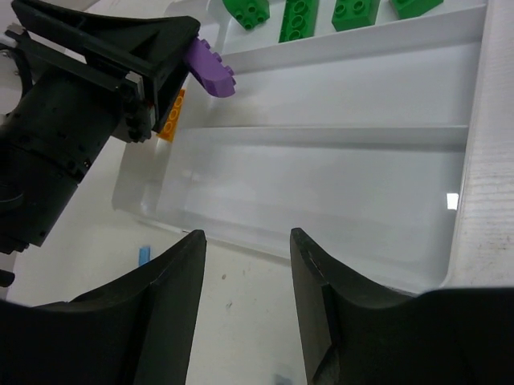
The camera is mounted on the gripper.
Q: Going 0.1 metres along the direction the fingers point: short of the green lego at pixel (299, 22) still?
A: yes
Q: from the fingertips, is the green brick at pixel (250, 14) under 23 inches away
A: yes
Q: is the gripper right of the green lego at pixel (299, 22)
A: no
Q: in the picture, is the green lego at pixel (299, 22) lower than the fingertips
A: no
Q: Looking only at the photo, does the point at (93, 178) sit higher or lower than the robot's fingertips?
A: higher
